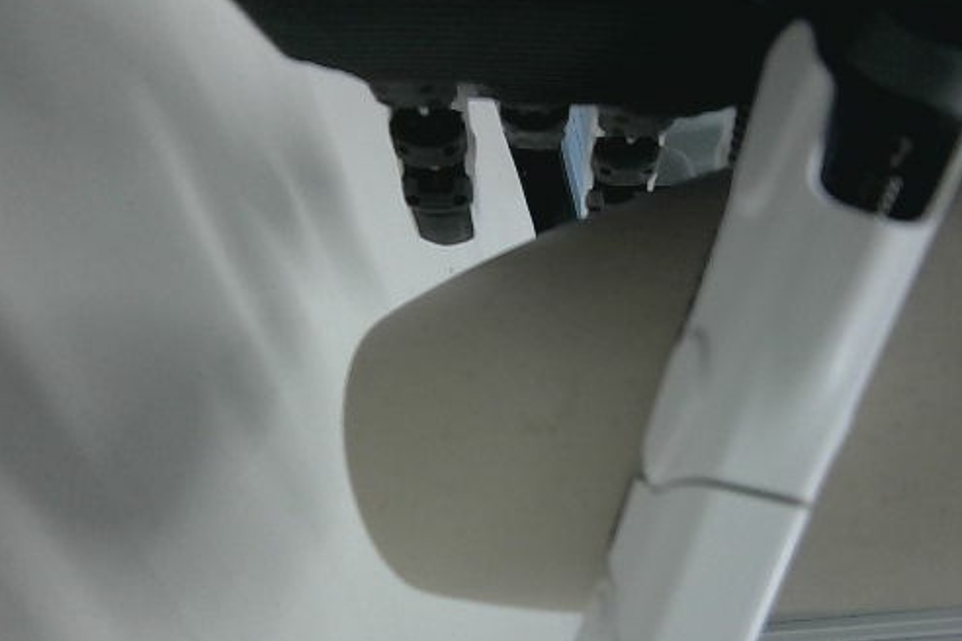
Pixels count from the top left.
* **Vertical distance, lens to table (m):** 0.132
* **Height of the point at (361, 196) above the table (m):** 0.000
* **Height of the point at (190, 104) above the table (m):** 0.000
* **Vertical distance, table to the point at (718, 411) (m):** 0.126
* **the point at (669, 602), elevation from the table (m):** 0.118
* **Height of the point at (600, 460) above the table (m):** 0.109
